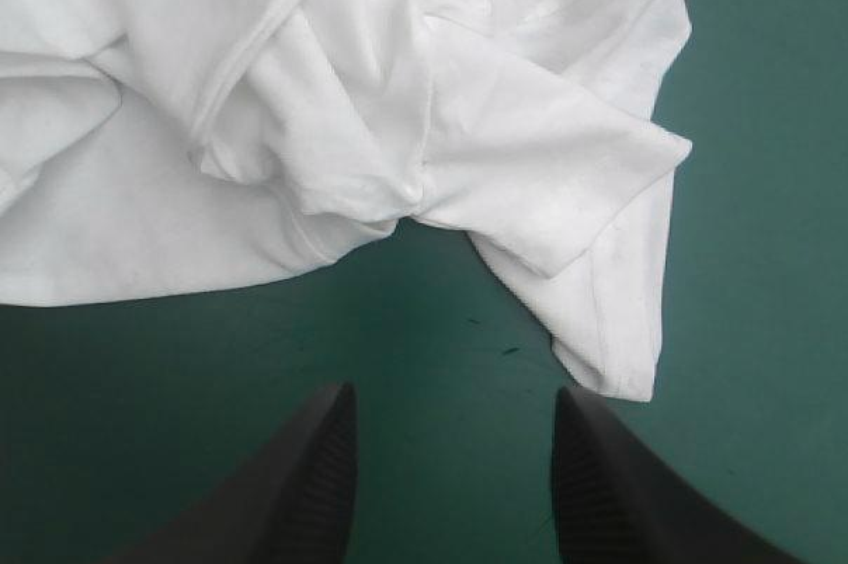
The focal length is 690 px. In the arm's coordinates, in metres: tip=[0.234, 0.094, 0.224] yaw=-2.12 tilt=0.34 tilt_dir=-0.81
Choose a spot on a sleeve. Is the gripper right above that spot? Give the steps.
Sleeve: at (605, 271)
Spot straight below the gripper: (415, 325)
Gap right in the picture ≈ 0.072 m
Gap up in the picture ≈ 0.023 m
Picture right, in the arm's axes = (cos(yaw), sin(yaw)) = (cos(-2.12), sin(-2.12)) = (-0.522, -0.853)
Picture up, in the arm's axes = (-sin(yaw), cos(yaw)) = (0.853, -0.522)
Move = gap right * picture right + gap up * picture up = 0.072 * (-0.522, -0.853) + 0.023 * (0.853, -0.522) = (-0.018, -0.073) m
New position = tip + move = (0.234, 0.094) + (-0.018, -0.073) = (0.216, 0.021) m
Distance to move = sqrt((-0.018)^2 + (-0.073)^2) = 0.075 m
Lined up (within 0.02 m)? 0.075 >= 0.02, so no
